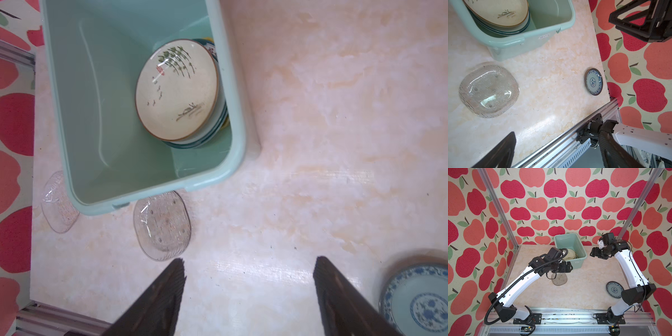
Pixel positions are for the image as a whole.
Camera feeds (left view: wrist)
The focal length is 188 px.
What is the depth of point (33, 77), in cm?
62.9
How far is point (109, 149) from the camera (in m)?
0.296
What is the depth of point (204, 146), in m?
0.404
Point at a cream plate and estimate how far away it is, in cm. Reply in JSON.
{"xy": [177, 90], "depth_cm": 36.9}
